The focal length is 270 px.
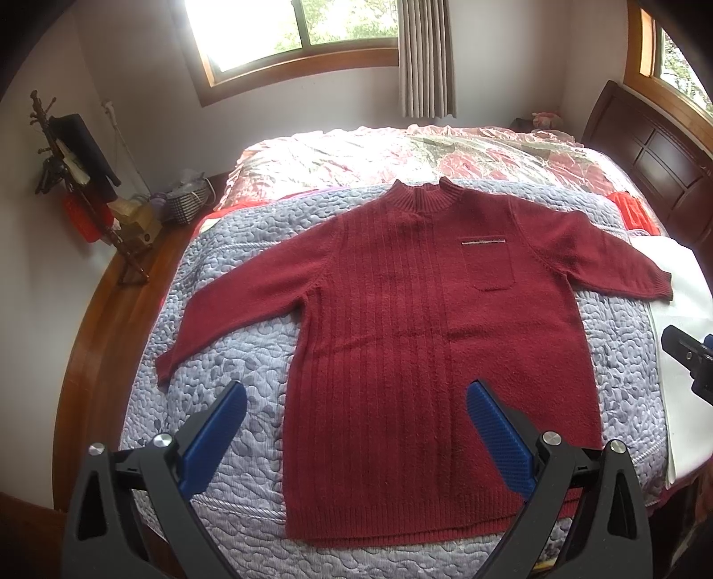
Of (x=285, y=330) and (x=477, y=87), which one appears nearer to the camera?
(x=285, y=330)

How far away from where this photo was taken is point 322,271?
0.476 metres

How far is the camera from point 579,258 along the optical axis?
37.9cm

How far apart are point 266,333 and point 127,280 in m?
2.144

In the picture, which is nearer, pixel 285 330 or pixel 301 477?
pixel 301 477

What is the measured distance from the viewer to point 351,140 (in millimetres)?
1156

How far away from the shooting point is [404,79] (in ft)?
3.967

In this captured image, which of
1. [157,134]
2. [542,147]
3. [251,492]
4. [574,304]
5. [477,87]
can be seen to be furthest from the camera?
[157,134]

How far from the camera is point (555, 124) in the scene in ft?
3.790

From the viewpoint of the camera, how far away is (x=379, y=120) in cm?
157.6

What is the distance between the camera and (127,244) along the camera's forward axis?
1.698m

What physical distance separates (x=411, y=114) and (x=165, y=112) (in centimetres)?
189.1

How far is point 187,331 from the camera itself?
45.9 cm

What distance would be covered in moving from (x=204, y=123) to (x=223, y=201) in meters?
1.186

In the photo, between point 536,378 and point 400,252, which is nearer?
point 536,378

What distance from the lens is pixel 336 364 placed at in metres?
0.377

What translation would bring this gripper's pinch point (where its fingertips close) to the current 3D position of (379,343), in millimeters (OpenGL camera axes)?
(35, -24, -264)

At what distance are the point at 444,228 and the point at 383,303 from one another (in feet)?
0.619

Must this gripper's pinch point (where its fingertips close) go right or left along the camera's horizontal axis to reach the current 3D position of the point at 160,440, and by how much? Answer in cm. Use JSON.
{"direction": "left", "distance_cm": 6.3}

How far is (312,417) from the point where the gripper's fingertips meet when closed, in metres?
0.248

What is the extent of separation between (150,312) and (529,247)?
6.572 ft

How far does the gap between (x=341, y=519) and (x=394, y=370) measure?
0.727 ft

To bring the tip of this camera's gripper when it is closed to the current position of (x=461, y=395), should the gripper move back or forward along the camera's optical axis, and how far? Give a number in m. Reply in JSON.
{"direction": "forward", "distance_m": 0.198}

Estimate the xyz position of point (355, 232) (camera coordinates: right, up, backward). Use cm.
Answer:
(0.0, 13.3, -50.2)

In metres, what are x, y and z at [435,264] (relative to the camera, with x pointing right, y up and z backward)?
(0.138, 0.067, -0.451)

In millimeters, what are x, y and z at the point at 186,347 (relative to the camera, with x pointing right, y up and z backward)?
(-319, -84, -439)

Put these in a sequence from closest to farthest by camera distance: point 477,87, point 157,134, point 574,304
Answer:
point 574,304 < point 477,87 < point 157,134
